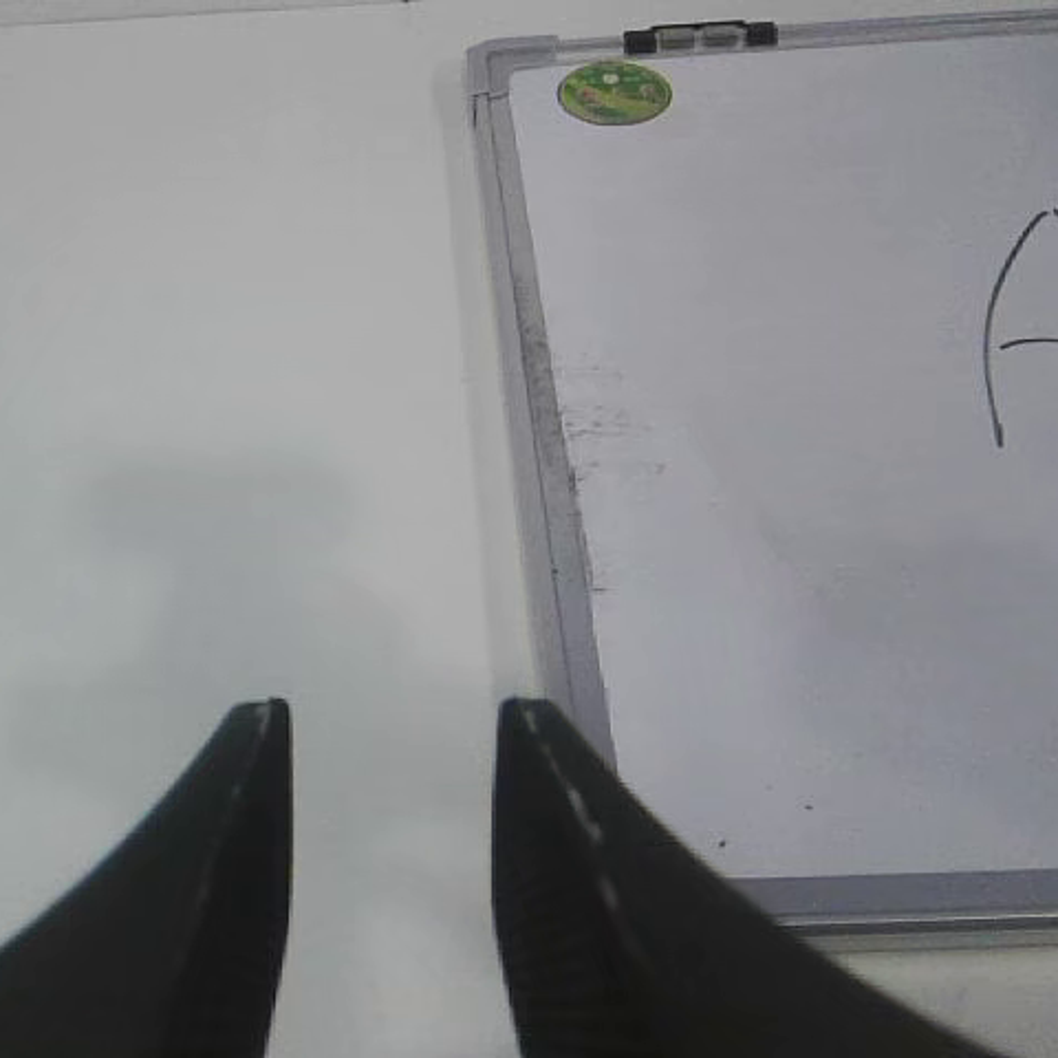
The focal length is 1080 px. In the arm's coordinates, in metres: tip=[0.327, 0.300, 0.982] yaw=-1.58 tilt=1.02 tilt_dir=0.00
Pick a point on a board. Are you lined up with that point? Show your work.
Board: pixel (814, 441)
Spot straight below the gripper: below the image
Error right in the image ≈ 0.154 m
Error up in the image ≈ 0.211 m
Image right, in the arm's axes = (cos(yaw), sin(yaw)) = (cos(-1.58), sin(-1.58)) = (-0.009, -1.000)
Image up, in the arm's axes = (-sin(yaw), cos(yaw)) = (1.000, -0.009)
Move = error right × image right + error up × image up = 0.154 × (-0.009, -1.000) + 0.211 × (1.000, -0.009) = (0.210, -0.156) m
New position = tip + move = (0.327, 0.300) + (0.210, -0.156) = (0.537, 0.144) m
Distance to move = √(0.210² + (-0.156)²) = 0.262 m
Lined up (within 0.02 m)? 0.262 ≥ 0.02, so no
